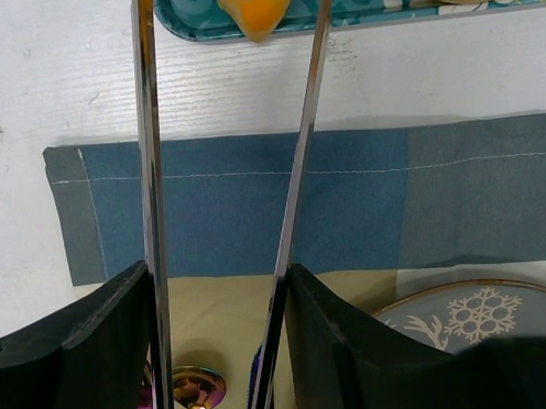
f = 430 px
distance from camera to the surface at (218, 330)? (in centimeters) 26 cm
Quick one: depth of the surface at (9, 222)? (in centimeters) 25 cm
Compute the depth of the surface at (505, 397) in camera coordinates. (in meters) 0.03 m
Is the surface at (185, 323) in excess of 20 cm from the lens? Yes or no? yes
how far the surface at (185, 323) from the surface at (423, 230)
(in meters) 0.15 m
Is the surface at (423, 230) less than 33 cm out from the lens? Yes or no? yes
